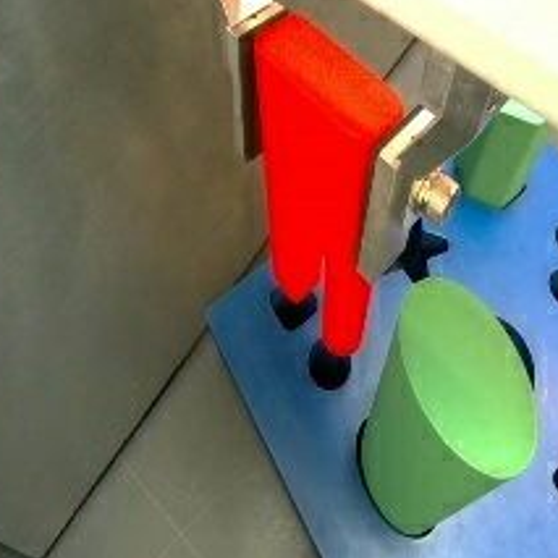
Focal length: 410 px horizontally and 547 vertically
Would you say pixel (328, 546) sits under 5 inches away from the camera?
No.
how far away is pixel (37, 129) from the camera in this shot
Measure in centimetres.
The depth is 21.7 centimetres.
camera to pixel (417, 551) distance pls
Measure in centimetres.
The depth is 17.7 centimetres.
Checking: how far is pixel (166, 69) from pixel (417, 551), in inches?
Around 9.4 inches.
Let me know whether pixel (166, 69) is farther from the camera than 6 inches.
Yes.
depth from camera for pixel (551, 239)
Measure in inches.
The camera is 9.1 inches from pixel (551, 239).
